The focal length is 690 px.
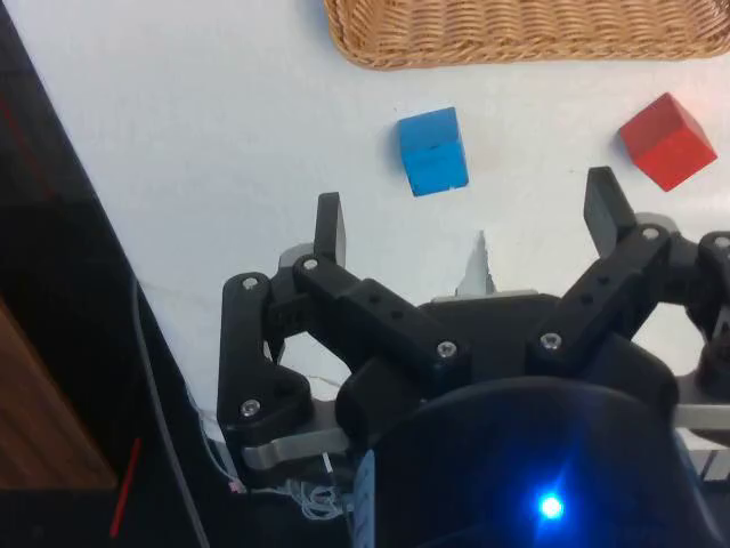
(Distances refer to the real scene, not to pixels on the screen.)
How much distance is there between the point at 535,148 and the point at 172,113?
0.321m

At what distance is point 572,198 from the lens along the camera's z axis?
2.163 feet

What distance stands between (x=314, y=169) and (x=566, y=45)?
25.1 cm

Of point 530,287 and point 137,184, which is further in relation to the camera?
point 530,287

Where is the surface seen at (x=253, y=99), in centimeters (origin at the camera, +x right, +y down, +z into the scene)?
(-9.7, -15.9, 59.5)

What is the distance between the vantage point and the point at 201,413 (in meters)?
0.943

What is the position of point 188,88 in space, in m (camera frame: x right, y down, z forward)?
(-0.151, -0.167, 0.590)

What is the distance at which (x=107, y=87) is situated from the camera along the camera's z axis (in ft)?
1.939

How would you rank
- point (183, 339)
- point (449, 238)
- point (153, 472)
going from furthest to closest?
point (153, 472), point (183, 339), point (449, 238)

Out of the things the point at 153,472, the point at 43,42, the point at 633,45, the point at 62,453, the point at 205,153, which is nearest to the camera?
the point at 633,45

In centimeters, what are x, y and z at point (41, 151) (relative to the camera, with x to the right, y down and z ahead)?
(-68.7, -28.5, 147.5)

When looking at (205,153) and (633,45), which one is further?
(205,153)

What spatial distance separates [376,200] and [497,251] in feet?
0.461

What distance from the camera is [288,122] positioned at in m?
0.610

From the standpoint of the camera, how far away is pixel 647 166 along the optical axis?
57.3 cm

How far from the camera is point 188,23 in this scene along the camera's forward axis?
54.9cm

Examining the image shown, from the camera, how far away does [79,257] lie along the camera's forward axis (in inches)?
61.98

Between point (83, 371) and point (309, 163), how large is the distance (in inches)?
40.73

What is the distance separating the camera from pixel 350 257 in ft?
2.374

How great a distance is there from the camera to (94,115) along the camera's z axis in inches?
24.08

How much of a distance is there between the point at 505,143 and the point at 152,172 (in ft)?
1.074

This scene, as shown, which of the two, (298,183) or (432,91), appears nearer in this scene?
(432,91)

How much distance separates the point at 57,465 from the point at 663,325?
0.928 m
